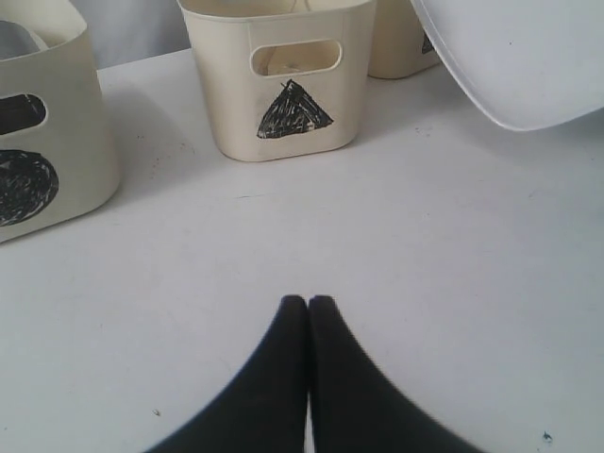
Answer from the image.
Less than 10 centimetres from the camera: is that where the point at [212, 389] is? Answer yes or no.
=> No.
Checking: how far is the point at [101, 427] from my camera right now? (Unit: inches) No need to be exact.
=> Somewhere near 10 inches.
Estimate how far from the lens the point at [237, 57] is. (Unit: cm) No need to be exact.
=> 39 centimetres from the camera.
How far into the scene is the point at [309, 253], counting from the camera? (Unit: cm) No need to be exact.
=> That's 36 centimetres.
